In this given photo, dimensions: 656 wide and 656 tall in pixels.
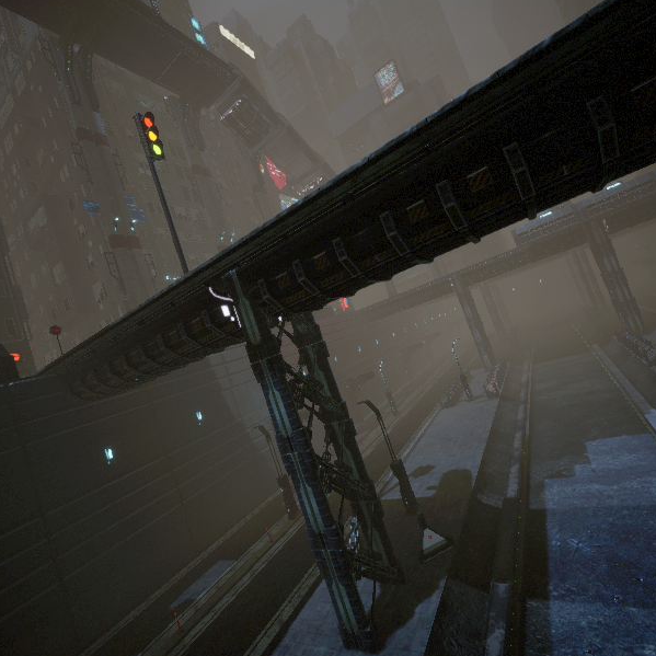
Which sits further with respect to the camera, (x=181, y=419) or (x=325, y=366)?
(x=181, y=419)

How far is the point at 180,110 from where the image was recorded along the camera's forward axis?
36.0m

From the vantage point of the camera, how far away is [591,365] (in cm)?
3340

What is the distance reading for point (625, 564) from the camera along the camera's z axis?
37.8 feet

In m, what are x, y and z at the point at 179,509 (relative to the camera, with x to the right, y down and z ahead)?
(-8.42, 10.25, 20.04)

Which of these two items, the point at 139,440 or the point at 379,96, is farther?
the point at 379,96

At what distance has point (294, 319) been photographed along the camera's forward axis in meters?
13.3

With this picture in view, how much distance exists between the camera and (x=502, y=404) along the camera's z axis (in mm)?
28752

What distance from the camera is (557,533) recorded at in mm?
13873

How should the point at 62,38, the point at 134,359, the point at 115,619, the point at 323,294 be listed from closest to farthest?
the point at 323,294 < the point at 134,359 < the point at 115,619 < the point at 62,38

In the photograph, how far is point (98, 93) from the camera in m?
37.4

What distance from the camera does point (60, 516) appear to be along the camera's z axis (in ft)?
51.9

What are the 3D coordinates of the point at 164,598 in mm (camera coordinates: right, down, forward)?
(-7807, 12919, 17046)

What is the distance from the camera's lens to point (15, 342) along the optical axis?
83.7 ft

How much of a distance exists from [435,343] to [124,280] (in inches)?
2256

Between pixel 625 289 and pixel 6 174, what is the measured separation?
219 ft

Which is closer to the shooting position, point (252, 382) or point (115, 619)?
point (115, 619)

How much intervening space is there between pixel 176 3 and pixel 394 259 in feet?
223

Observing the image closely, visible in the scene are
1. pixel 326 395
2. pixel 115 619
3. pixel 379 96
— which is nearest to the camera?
pixel 326 395

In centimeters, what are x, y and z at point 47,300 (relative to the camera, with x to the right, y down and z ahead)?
(-3061, -306, 3829)

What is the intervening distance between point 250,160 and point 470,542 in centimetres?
4573

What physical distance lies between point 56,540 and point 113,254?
18.9 m

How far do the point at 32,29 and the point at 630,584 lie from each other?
56700 mm
